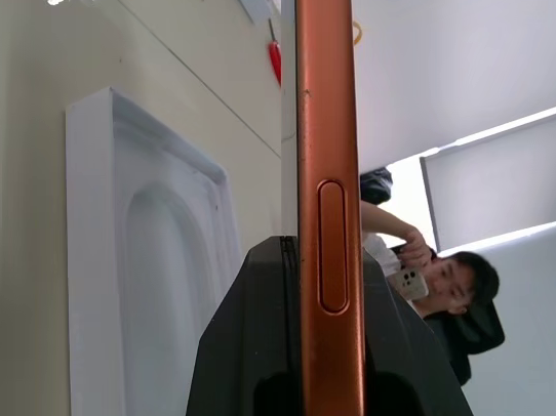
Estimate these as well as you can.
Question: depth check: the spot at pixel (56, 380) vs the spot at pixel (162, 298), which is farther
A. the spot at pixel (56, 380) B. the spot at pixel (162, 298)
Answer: B

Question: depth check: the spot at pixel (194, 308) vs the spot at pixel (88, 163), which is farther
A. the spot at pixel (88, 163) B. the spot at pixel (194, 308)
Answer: B

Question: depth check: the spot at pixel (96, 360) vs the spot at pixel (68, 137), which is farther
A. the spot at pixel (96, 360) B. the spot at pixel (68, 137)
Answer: B

